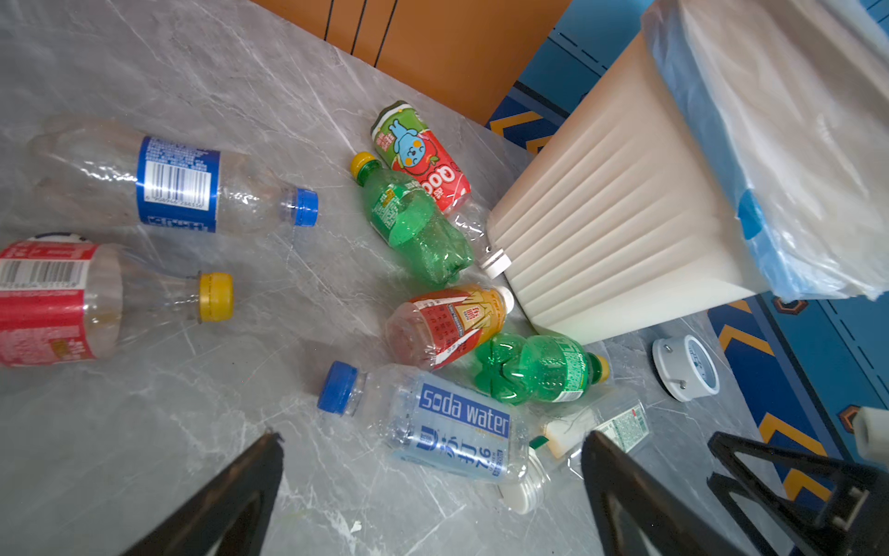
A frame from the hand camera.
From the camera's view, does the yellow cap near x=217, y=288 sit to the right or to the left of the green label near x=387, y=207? left
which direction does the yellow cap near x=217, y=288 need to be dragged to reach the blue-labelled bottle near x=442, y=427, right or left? right
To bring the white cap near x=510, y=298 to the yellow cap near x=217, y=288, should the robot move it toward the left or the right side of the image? left
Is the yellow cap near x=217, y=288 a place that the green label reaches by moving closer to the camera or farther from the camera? closer
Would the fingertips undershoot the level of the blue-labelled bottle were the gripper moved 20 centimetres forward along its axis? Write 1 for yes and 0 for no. 0
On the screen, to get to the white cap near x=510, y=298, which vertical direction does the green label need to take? down
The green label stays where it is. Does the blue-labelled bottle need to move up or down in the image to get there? up
